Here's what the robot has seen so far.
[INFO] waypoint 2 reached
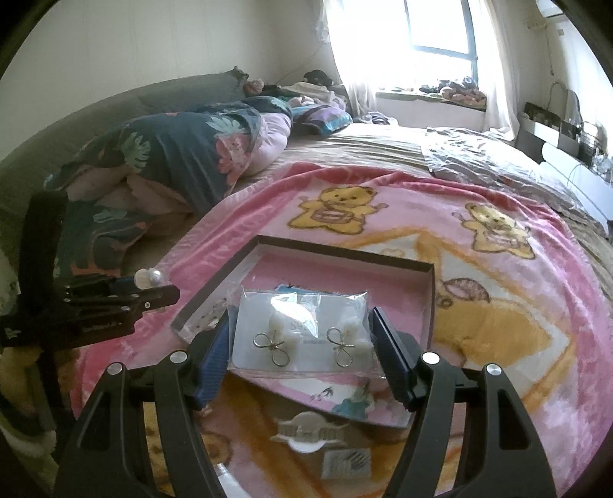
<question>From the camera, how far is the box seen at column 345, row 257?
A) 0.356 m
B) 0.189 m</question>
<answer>A</answer>
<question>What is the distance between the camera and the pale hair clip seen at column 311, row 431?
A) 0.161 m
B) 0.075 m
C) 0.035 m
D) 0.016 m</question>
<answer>A</answer>
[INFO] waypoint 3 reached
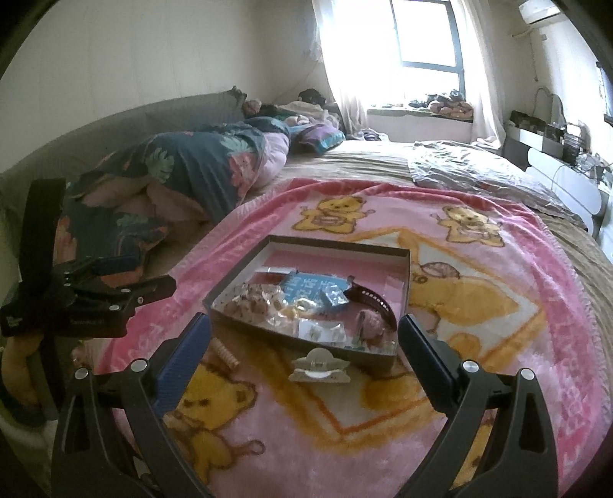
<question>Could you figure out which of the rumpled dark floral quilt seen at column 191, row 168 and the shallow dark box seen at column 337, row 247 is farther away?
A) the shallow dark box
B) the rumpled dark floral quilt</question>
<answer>B</answer>
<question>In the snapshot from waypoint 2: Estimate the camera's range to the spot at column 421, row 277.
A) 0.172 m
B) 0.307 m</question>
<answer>B</answer>
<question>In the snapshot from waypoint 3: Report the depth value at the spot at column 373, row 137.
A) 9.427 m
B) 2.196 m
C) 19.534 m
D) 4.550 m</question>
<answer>B</answer>
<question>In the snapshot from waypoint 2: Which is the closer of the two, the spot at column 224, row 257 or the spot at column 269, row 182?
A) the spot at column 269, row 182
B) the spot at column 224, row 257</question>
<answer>B</answer>
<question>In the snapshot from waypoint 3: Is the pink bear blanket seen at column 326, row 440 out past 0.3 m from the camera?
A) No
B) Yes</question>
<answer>A</answer>
